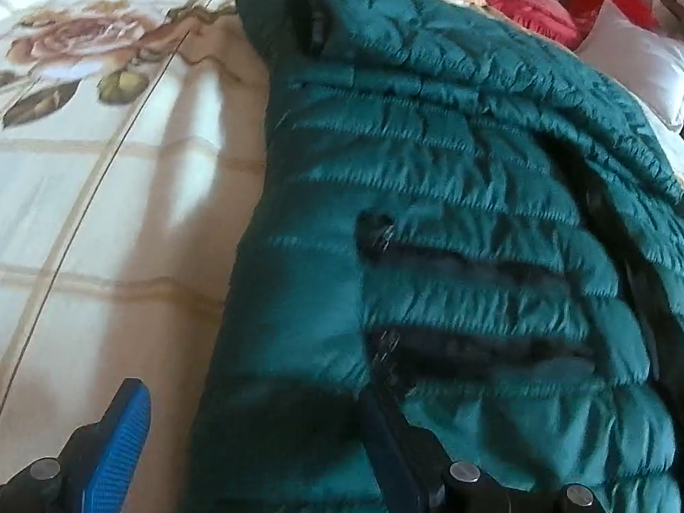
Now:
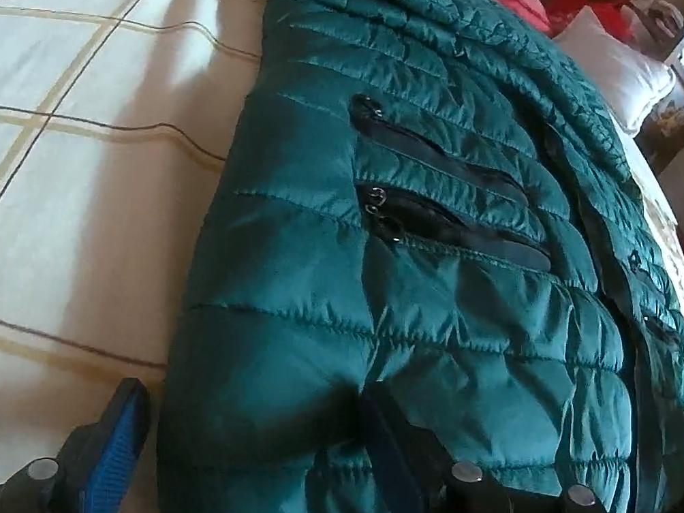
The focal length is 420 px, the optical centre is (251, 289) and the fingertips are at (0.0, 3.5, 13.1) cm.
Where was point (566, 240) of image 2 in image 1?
[611, 328]
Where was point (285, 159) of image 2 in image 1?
[279, 326]
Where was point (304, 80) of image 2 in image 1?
[301, 211]
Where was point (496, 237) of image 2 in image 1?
[527, 357]
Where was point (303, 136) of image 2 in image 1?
[300, 292]
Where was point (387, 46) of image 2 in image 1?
[403, 126]
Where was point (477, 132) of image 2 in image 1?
[510, 212]
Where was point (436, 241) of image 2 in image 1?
[456, 380]
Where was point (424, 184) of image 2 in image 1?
[444, 309]
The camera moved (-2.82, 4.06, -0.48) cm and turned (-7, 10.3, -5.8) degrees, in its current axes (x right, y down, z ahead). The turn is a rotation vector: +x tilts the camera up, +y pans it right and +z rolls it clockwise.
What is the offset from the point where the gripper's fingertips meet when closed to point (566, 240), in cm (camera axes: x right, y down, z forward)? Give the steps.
Same point in image 1: (611, 328)
Lens distortion: too large to triangulate
Depth ≈ 17.5 cm
Right of the camera ≈ 16.6 cm
Down from the camera ≈ -2.6 cm
From the fingertips = (right, down, depth) - fingertips = (16.6, -2.6, 17.5) - (0.0, 3.5, 13.1) = (16.6, -6.1, 4.4) cm
Between the fingers? no
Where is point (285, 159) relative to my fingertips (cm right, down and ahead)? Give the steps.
Same point in image 1: (279, 326)
Lens distortion: small
Corrected for the turn = (279, 326) rotated by (7, -10.3, 5.8) degrees = (202, 273)
Parallax in y = 273 - 159 = 114 px
Pixels from centre = 273 - 289 = -16 px
Depth = (focal length × move down - pixels from centre × move ahead) / parallax = (420 × 4.06 - (-16) × (-0.48)) / 114 = (1705.2 - 7.68) / 114 = 1697.52 / 114 = 14.9 cm
Right of the camera ≈ 1.2 cm
Down from the camera ≈ -4.8 cm
From the fingertips = (right, down, depth) - fingertips = (1.2, -4.8, 14.9) - (0.0, 3.5, 13.1) = (1.2, -8.3, 1.8) cm
Between the fingers? no
